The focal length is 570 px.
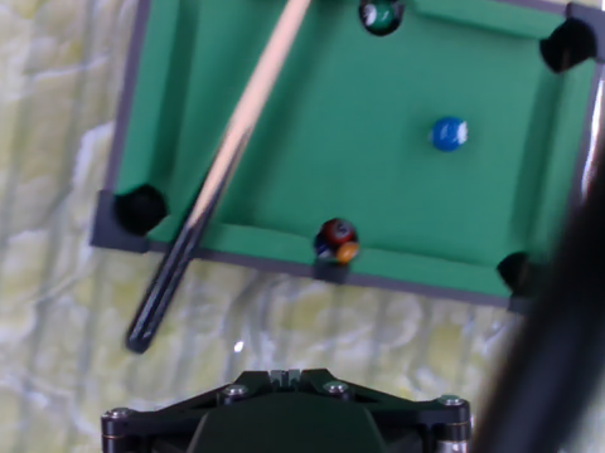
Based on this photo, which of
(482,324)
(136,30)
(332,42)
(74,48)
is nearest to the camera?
(136,30)

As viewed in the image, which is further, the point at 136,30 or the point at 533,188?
the point at 533,188

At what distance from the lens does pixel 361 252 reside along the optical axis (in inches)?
16.75

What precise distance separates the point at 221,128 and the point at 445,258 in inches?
7.78

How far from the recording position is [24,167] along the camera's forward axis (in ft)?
1.502

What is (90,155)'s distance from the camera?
0.463 metres

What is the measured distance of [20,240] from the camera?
1.505ft

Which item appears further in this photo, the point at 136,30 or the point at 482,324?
the point at 482,324

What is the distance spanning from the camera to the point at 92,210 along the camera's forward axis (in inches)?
18.28

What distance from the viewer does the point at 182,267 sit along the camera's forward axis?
1.274 feet

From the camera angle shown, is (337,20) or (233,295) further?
(233,295)

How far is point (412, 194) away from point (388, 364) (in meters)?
0.156

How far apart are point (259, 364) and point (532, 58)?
1.081 feet

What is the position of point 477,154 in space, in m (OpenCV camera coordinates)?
(0.135, -0.056, 0.445)

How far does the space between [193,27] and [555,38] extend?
0.910 feet

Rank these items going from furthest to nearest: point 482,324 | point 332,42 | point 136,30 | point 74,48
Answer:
point 482,324, point 74,48, point 332,42, point 136,30

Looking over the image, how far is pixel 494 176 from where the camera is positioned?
1.466 ft

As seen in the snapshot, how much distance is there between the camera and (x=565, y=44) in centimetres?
45.3

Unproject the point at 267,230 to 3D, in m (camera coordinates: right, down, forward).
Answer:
(-0.025, 0.003, 0.412)

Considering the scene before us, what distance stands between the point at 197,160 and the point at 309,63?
11.1 centimetres

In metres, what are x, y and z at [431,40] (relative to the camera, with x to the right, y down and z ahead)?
(0.098, -0.141, 0.438)

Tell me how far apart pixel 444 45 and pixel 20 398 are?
17.28 inches

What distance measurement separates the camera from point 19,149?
18.00 inches
